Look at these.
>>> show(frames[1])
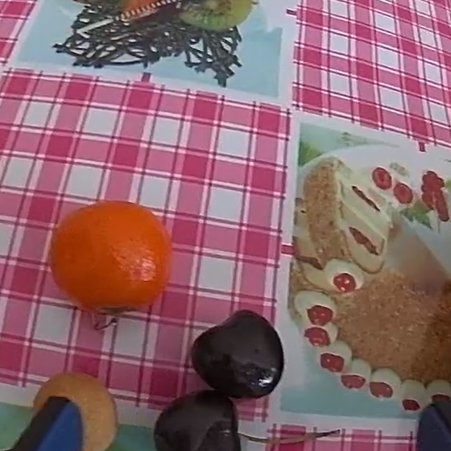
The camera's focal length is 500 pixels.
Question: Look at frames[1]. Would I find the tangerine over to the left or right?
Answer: left

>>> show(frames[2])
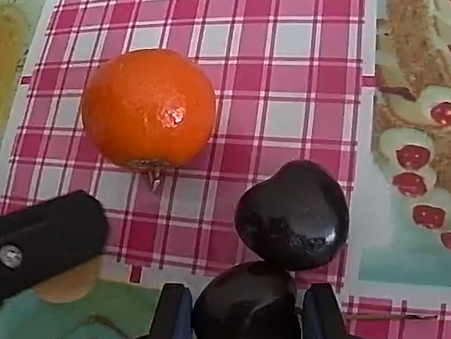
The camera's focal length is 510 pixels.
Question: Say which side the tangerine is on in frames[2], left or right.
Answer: left

